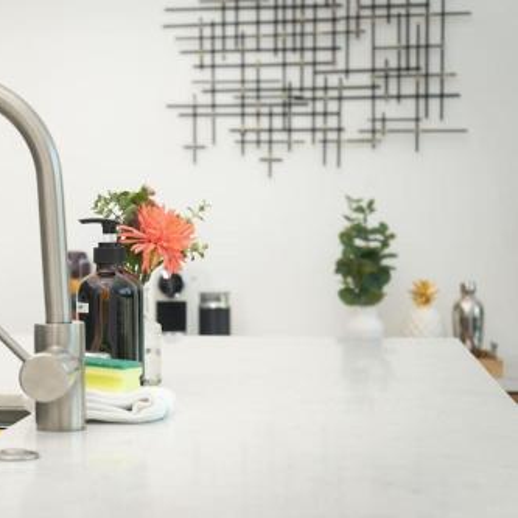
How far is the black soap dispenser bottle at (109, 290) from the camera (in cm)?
199.3
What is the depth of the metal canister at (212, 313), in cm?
482.0
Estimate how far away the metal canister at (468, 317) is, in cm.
470.7
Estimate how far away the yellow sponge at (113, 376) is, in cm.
179.9
